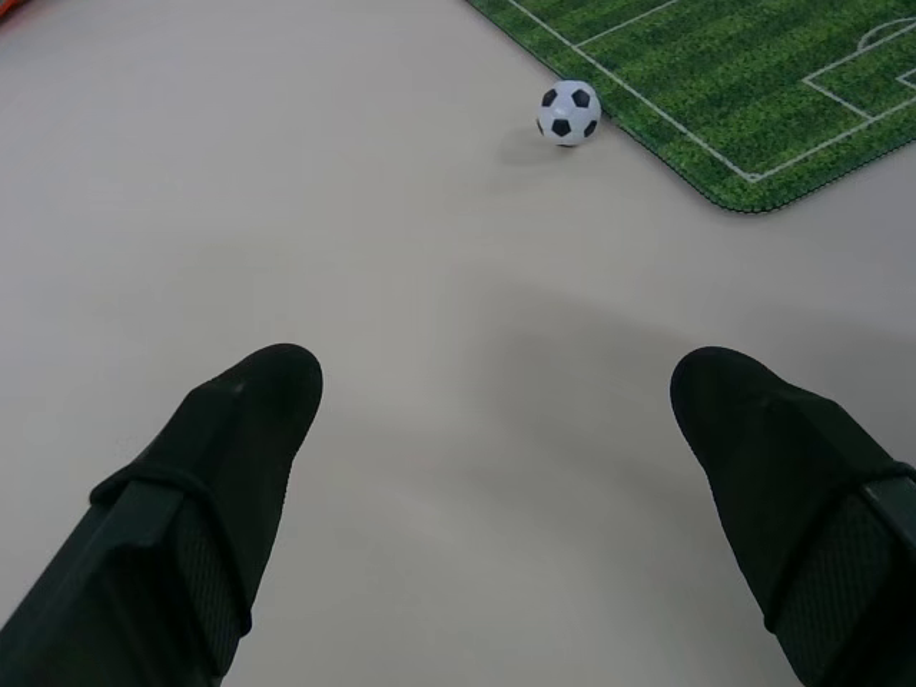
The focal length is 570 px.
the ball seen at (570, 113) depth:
21.8 cm
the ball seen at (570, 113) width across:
2.5 cm
